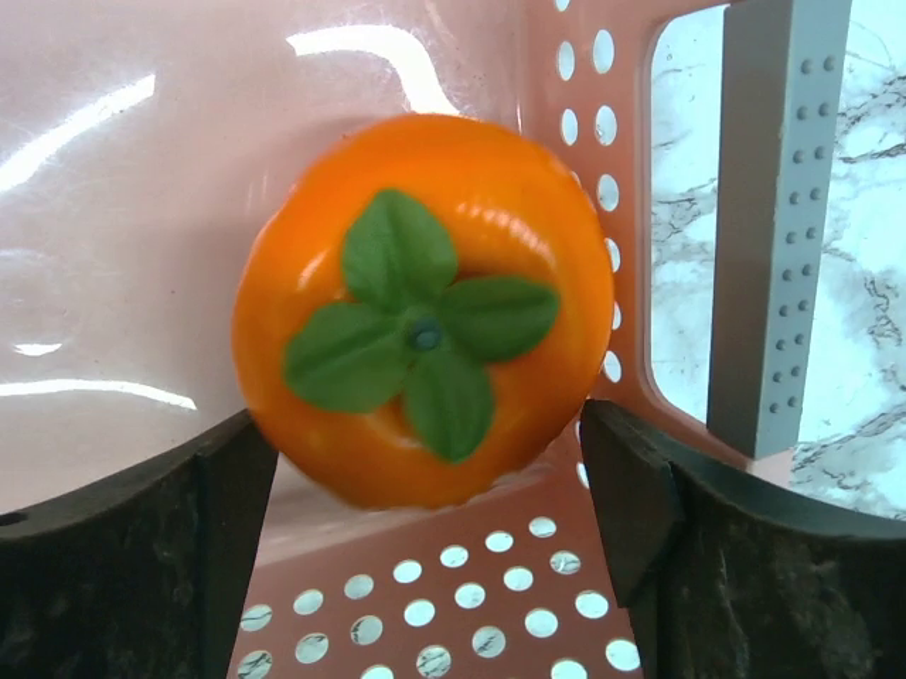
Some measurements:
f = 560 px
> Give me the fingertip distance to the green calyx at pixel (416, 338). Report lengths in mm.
Roughly 46 mm.
